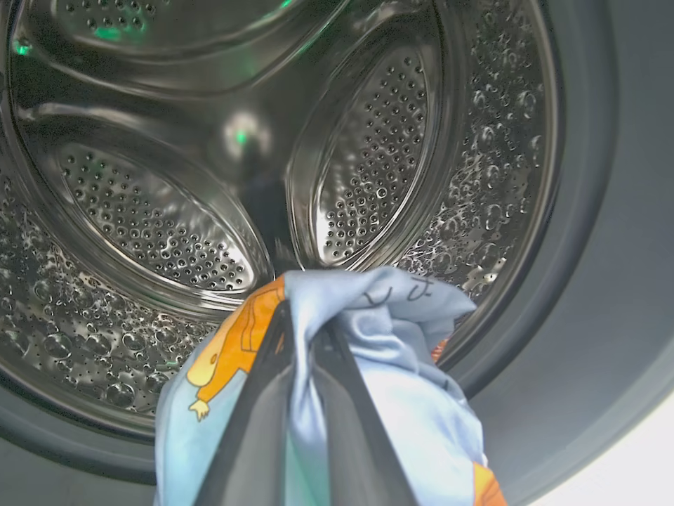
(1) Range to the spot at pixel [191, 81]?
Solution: 0.326 m.
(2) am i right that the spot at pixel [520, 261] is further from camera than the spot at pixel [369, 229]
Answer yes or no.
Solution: No.
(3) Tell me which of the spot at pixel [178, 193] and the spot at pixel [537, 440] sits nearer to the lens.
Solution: I'd say the spot at pixel [537, 440].
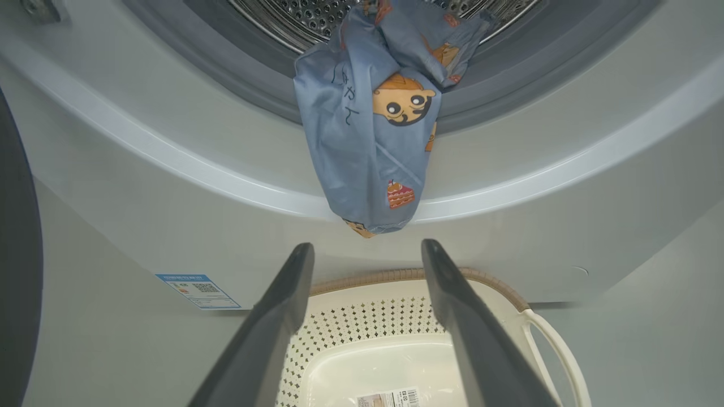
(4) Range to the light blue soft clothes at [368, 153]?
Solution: 0.182 m.
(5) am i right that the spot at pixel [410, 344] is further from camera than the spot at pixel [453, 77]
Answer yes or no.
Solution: Yes.
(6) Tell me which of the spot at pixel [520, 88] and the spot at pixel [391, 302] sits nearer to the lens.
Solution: I'd say the spot at pixel [520, 88].
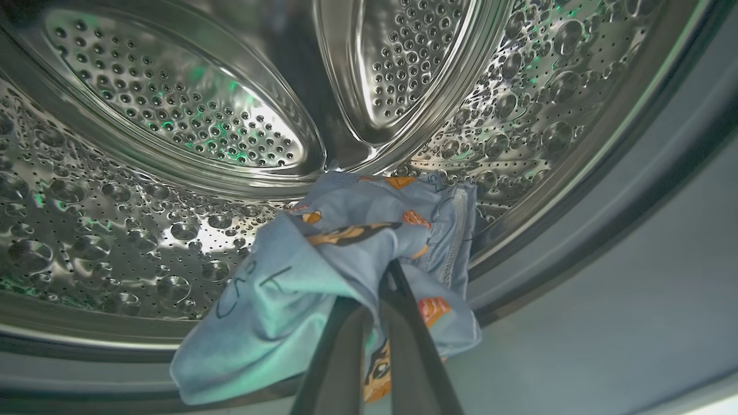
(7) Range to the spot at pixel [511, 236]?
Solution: 0.145 m.
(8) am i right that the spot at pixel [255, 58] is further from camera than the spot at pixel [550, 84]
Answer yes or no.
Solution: Yes.
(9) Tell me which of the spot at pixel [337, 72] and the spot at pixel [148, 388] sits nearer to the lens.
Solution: I'd say the spot at pixel [148, 388].
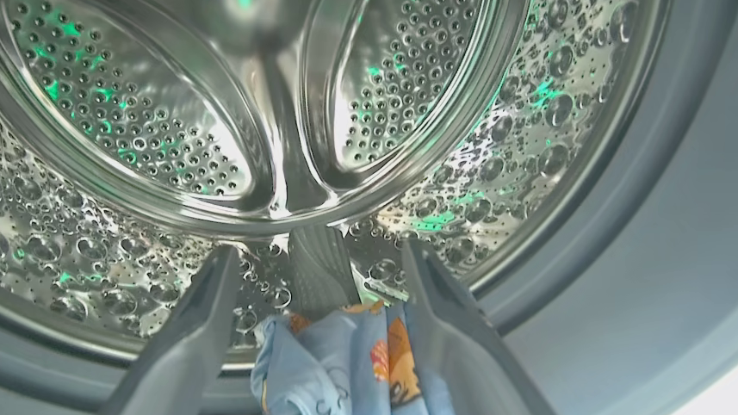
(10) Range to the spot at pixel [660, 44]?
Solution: 0.165 m.
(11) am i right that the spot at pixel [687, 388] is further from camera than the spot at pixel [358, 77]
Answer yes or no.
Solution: No.
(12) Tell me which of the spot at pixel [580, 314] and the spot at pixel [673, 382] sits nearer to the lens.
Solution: I'd say the spot at pixel [673, 382].
